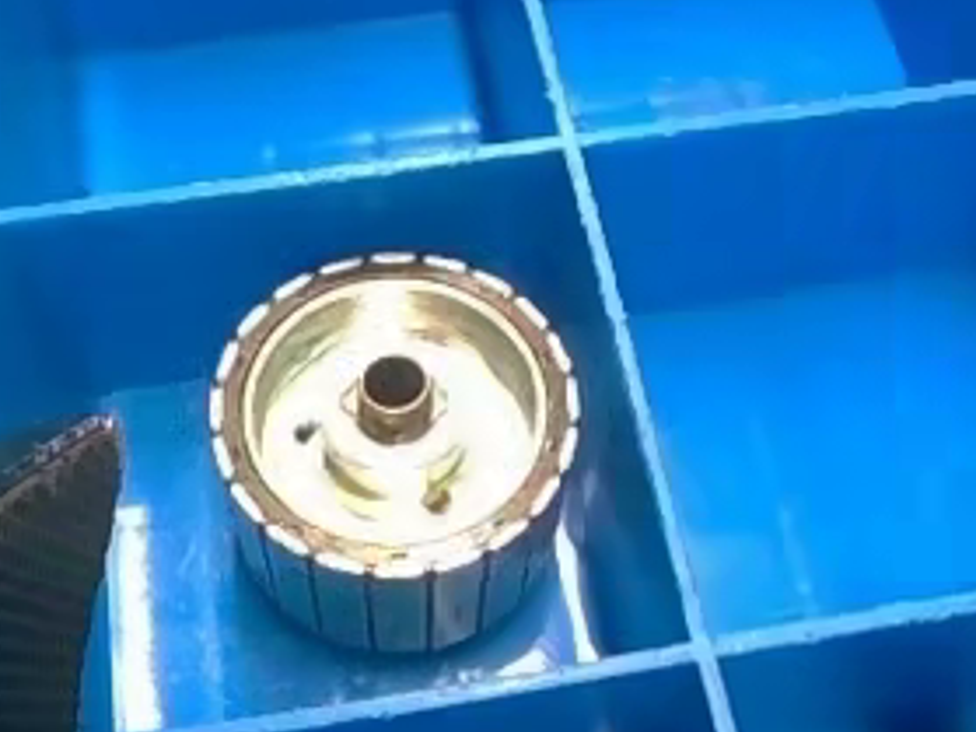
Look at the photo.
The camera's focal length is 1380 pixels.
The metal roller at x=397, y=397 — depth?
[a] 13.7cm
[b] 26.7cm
[a] 13.7cm
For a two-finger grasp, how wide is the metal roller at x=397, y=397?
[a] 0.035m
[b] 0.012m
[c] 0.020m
[a] 0.035m
